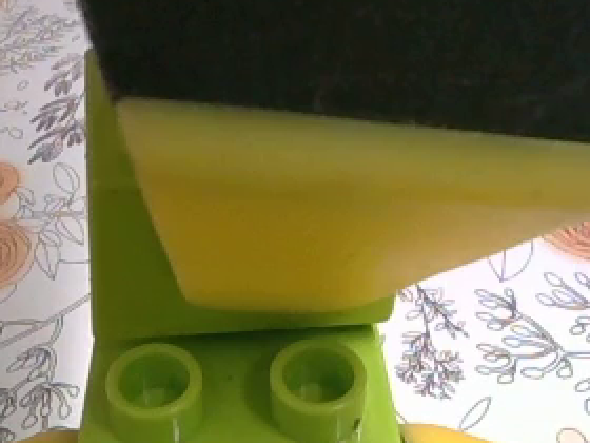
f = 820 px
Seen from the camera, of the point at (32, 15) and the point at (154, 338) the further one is the point at (32, 15).
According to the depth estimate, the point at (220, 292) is 7 centimeters from the camera.
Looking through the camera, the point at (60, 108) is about 33 centimeters away.
